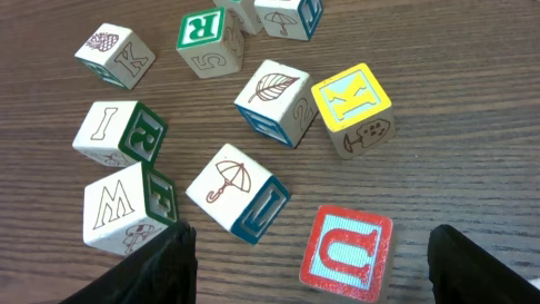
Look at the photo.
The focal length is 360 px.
Operator: The pale block located at (276, 106): how wide?
[A] 3.9 cm [B] 7.1 cm
Robot: A
Operator: I want to know how far the pale block located at (276, 106) is from the camera.
[A] 33.1 cm [B] 17.4 cm
Robot: B
